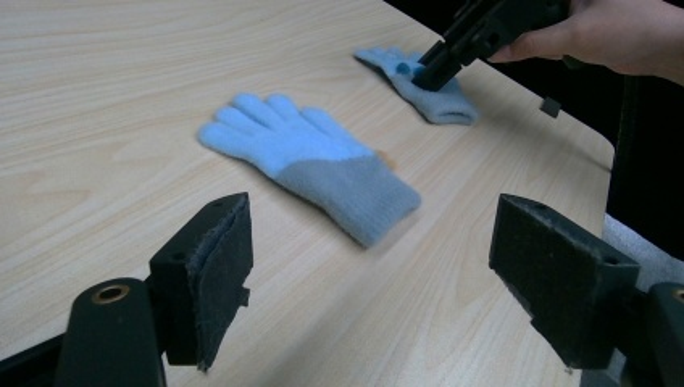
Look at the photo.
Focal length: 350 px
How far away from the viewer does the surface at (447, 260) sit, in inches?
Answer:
8.0
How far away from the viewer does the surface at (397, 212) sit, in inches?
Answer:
7.7
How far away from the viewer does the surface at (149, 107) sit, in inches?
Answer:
8.3
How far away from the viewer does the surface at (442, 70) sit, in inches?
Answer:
12.1
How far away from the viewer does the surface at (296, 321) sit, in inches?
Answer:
6.0
